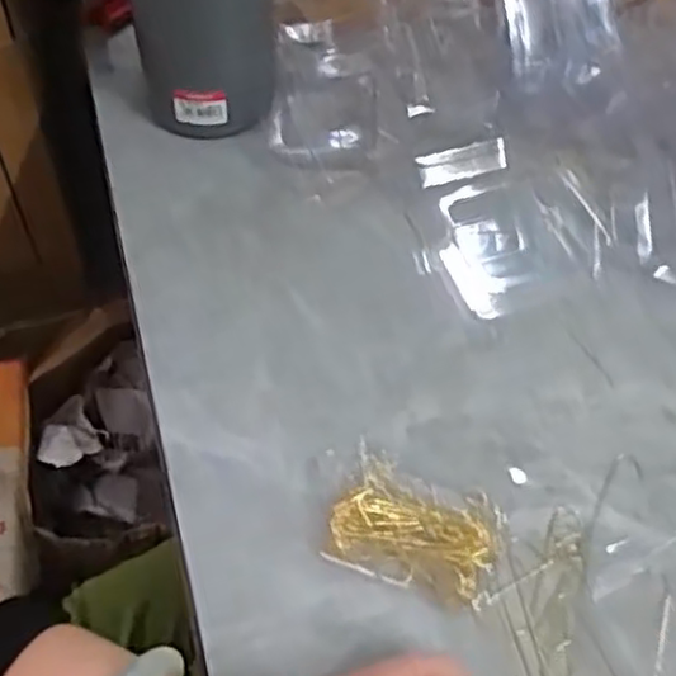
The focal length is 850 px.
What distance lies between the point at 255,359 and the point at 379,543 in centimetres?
12.0

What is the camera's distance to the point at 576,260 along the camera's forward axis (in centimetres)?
48.9

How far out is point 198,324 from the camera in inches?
17.97

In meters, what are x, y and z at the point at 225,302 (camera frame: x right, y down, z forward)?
(-0.061, -0.021, 0.469)

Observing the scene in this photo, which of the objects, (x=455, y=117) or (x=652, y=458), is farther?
(x=455, y=117)

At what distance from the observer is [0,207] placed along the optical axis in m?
0.74

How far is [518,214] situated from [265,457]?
8.25 inches

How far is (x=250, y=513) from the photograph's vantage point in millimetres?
397

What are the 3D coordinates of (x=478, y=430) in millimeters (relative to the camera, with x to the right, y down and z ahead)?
(69, 43, 423)

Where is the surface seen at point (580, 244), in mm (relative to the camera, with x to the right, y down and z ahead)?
(142, -56, 493)

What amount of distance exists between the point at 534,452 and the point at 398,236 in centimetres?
15.1

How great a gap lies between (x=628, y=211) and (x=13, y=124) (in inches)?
18.93

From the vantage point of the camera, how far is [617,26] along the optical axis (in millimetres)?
544

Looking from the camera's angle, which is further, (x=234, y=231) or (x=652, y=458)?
(x=234, y=231)

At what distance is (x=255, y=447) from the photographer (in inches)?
16.43

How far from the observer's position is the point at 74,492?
2.511 feet

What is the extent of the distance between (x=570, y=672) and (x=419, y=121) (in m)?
0.32

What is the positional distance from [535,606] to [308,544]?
0.10 m

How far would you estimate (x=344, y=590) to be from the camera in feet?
1.23

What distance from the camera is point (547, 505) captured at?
40.1 cm
